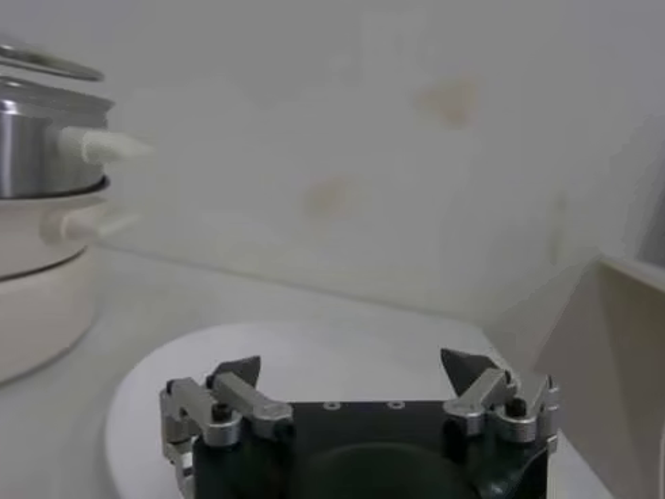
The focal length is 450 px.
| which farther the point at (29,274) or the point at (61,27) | The point at (61,27) |
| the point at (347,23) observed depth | 24.3 in |
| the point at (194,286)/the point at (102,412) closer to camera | The point at (102,412) |
